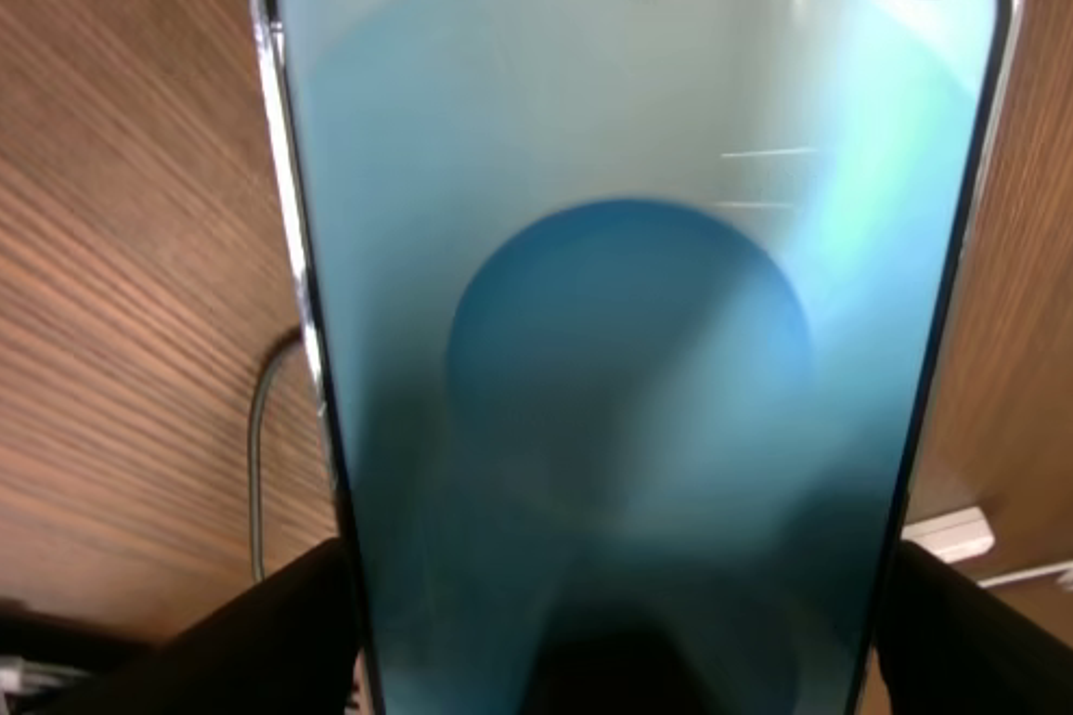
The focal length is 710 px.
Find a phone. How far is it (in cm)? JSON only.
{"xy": [631, 139], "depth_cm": 6.8}
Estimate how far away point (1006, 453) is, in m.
0.432
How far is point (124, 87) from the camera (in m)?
0.143
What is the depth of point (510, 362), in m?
0.078
